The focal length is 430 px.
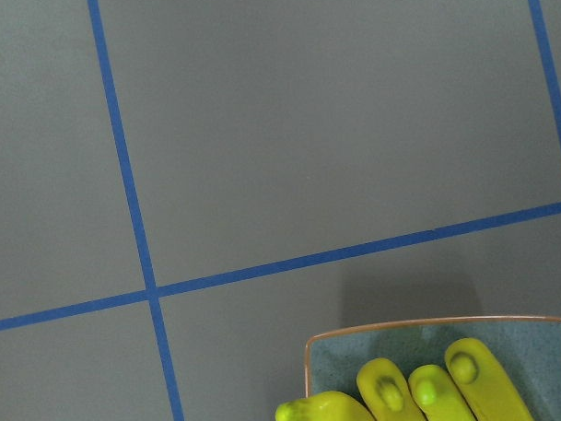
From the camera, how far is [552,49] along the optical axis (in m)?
0.392

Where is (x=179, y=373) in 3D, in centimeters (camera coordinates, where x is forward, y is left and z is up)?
(40.6, 9.7, -15.6)

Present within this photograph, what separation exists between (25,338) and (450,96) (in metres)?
0.468

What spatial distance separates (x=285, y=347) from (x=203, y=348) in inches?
3.08

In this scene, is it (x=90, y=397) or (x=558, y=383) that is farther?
(x=90, y=397)

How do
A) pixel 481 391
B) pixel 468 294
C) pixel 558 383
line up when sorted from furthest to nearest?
pixel 468 294 → pixel 558 383 → pixel 481 391

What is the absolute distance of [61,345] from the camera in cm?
41.2

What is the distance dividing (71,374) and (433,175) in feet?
1.294

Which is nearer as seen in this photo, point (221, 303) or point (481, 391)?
point (481, 391)

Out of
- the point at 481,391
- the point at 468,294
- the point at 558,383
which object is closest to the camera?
the point at 481,391

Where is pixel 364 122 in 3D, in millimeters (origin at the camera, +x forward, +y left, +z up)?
(400, -78, 81)

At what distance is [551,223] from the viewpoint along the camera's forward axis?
0.390 metres

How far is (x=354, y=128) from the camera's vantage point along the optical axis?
0.400m

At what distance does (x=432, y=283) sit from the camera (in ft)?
1.295

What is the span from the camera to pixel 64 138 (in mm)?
414

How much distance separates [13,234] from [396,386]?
0.376 m

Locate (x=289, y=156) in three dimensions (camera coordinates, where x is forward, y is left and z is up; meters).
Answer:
(0.403, -0.009, 0.051)

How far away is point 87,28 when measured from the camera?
1.358ft

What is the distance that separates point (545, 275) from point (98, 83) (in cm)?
45.7

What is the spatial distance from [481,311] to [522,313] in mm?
37

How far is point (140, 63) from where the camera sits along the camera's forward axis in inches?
16.17

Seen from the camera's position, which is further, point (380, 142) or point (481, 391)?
point (380, 142)

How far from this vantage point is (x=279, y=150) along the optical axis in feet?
1.323
